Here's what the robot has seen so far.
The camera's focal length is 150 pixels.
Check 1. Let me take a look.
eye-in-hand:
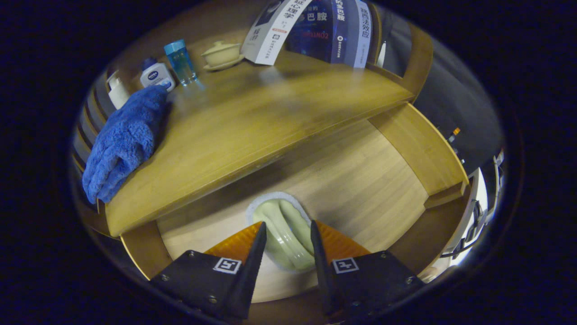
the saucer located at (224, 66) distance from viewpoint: 7 in
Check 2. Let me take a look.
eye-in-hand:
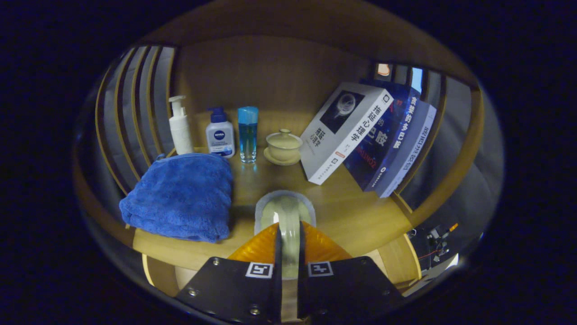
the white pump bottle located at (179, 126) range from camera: 9 in
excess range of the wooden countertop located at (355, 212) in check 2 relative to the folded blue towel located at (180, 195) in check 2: 4 in
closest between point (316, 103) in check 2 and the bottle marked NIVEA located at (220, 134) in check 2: the bottle marked NIVEA located at (220, 134) in check 2
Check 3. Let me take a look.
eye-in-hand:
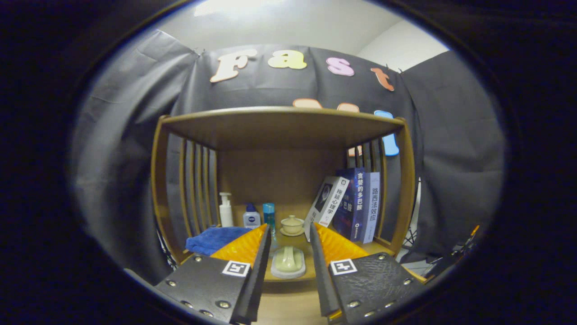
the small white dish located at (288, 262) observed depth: 10 in
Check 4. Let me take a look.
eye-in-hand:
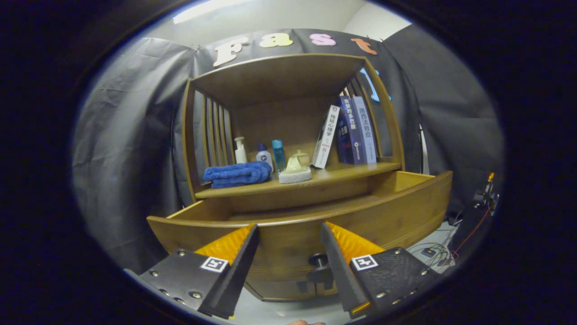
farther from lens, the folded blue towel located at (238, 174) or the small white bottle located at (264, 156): the small white bottle
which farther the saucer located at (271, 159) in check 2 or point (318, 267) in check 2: the saucer located at (271, 159) in check 2
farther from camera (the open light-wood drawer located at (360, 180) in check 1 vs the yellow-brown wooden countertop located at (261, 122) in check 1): the open light-wood drawer
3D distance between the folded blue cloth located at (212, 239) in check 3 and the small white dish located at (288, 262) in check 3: 8 in
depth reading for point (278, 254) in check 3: 12 in
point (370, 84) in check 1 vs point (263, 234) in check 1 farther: point (370, 84) in check 1
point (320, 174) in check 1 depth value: 8 in
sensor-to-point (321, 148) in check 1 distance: 9 in
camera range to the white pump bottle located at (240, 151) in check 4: 22 in
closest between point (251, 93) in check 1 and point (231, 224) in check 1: point (251, 93) in check 1
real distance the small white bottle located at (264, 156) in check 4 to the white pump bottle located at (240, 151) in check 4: 4 in
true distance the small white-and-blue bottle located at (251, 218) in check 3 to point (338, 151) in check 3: 18 in
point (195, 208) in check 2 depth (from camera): 6 in
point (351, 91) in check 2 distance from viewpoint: 10 in
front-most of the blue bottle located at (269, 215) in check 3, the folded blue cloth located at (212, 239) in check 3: the folded blue cloth
